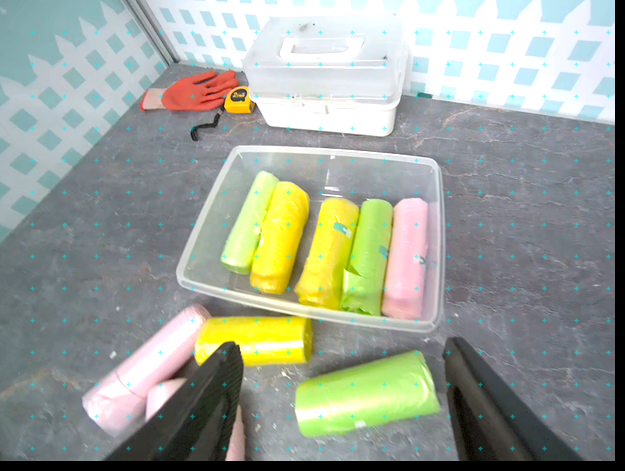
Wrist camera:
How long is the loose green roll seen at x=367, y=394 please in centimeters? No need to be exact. 14
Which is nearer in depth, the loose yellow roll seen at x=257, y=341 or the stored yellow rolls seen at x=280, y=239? loose yellow roll
